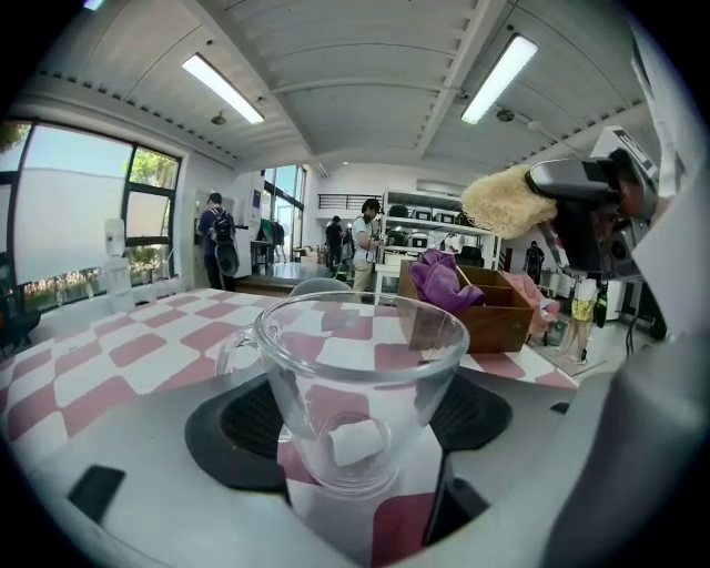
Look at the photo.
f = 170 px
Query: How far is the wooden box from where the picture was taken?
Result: About 0.19 metres
